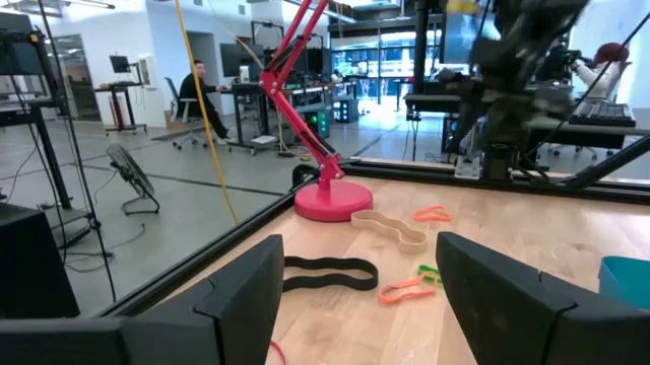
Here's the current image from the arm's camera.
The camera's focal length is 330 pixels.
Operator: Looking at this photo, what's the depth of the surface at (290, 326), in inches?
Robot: about 12.9 inches
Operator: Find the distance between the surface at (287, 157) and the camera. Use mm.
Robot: about 4200 millimetres
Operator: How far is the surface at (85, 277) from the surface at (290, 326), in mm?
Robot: about 1940 millimetres
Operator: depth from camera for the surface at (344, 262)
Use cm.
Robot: about 42.3 centimetres
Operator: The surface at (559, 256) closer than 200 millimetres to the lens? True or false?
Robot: false
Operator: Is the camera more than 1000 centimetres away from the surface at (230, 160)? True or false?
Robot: false
